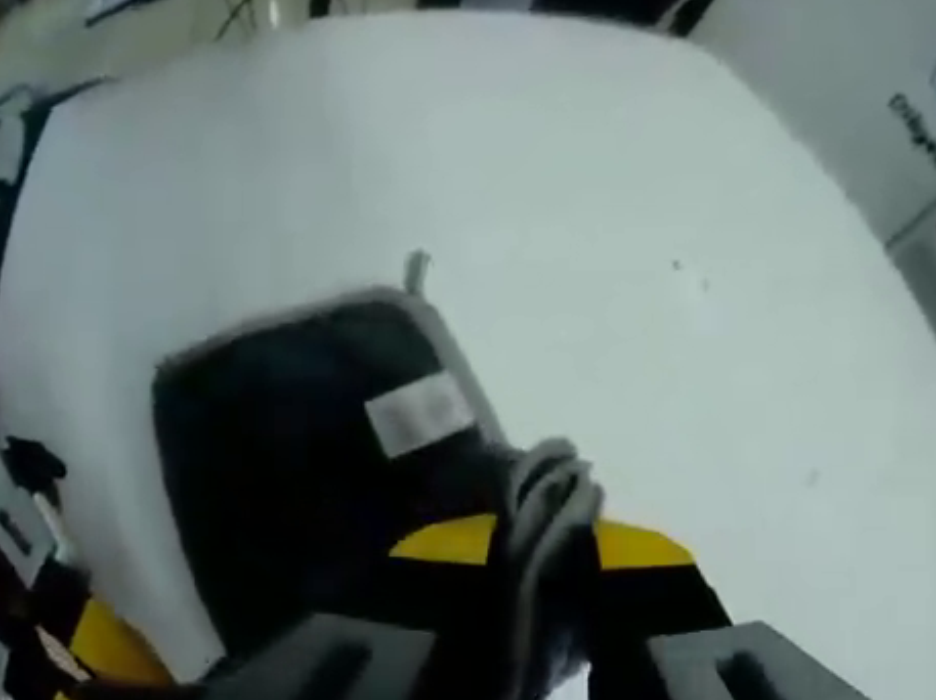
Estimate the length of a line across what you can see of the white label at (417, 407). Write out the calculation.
Physical span ≈ 3.3 cm
Edge pixels: (407, 383), (433, 445)
Span in pixels = √((433 − 407)² + (445 − 383)²) = 67 px
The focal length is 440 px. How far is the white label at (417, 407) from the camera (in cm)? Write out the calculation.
Depth = focal length × physical span ÷ span in pixels = 440 × 3.3 ÷ 67 = 21.7 cm
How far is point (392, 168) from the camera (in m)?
0.31
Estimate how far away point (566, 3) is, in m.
1.72
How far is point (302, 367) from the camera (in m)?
0.20
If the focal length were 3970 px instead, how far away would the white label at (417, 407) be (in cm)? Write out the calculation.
Depth = focal length × physical span ÷ span in pixels = 3970 × 3.3 ÷ 67 = 195.5 cm
